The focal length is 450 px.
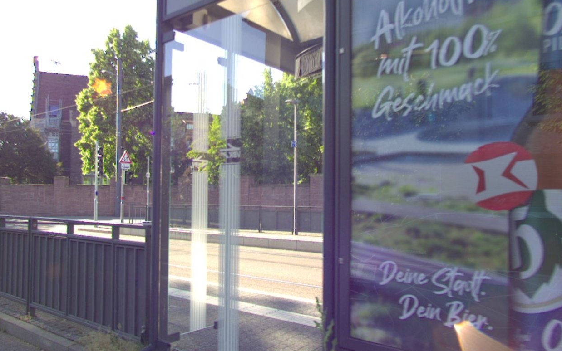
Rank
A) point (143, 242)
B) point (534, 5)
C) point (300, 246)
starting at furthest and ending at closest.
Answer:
point (143, 242) → point (300, 246) → point (534, 5)

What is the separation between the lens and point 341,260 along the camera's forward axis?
11606mm

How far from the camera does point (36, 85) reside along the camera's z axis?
57.6 metres

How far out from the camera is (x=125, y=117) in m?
35.9

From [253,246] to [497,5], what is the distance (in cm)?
1258

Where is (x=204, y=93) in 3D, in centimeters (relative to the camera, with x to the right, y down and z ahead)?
(-59, -61, 342)

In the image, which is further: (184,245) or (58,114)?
(58,114)

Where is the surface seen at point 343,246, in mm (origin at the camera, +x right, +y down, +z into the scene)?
(1625, 1851, 12326)

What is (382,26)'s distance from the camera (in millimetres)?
2216

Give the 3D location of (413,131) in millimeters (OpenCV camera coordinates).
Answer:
(585, -193, 2114)

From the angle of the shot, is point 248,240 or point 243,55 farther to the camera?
point 248,240

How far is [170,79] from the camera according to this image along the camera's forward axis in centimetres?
312

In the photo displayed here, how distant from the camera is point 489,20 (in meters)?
1.96

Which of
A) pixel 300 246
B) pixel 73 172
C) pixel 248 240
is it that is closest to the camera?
pixel 300 246

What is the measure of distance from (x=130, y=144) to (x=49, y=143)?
25.2 m

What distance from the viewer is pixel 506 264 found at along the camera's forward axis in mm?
10108

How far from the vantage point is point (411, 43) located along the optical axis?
2137 mm

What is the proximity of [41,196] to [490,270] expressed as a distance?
2906 cm

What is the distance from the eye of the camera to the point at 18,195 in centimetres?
3005

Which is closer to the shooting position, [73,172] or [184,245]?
[184,245]

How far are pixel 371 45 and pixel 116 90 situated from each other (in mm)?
35470

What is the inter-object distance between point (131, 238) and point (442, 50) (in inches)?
649

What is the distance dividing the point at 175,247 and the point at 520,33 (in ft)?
43.0
